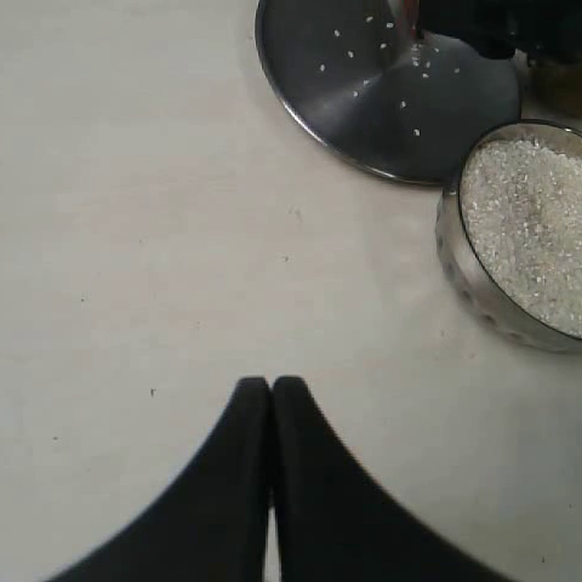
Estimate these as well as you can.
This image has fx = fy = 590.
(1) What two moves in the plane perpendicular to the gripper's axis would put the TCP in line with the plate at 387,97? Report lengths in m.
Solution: right: 0.086 meters, then up: 0.033 meters
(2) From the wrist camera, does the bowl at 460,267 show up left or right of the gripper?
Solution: right
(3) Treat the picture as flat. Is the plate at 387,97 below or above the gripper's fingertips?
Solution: above
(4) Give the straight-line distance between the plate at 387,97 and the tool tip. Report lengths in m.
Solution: about 0.352 meters
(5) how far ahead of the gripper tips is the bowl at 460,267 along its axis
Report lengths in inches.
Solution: about 8.1 inches
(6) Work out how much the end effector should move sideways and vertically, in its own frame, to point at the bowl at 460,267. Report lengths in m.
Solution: right: 0.106 meters, then down: 0.044 meters
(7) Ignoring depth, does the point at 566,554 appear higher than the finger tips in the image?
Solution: no
